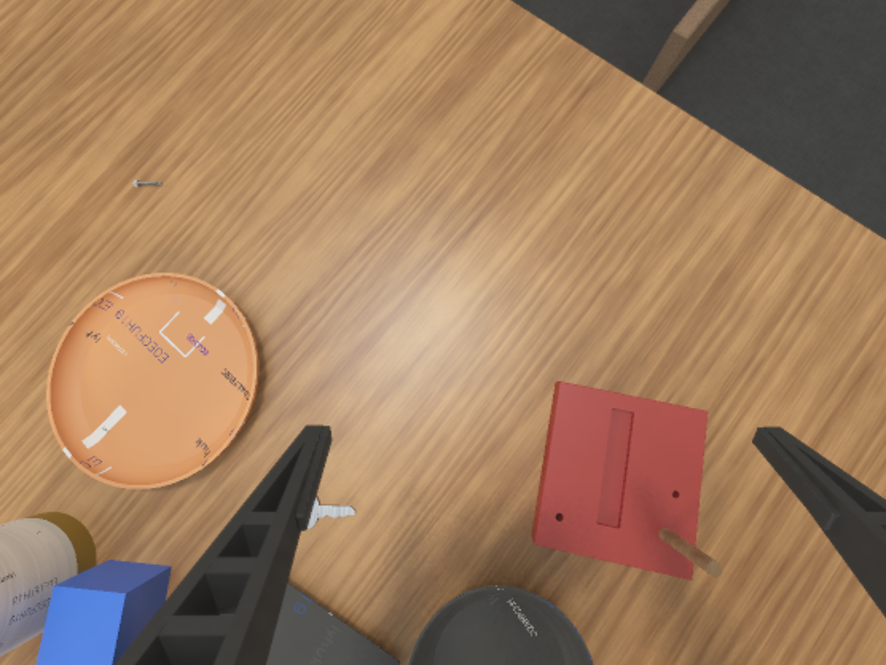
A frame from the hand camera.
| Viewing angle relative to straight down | 8 deg |
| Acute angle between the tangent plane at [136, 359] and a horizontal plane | 0 deg |
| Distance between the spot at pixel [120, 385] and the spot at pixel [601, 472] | 12.2 inches |
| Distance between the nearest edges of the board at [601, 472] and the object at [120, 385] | 7.2 inches |
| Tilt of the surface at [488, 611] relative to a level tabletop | 0 deg |
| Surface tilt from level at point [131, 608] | 90 deg |
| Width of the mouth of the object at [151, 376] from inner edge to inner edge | 5.1 inches |
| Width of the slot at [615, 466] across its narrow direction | 0.5 inches |
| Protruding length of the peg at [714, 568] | 2.1 inches |
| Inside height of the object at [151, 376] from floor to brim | 0.5 inches |
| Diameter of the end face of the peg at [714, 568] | 0.3 inches |
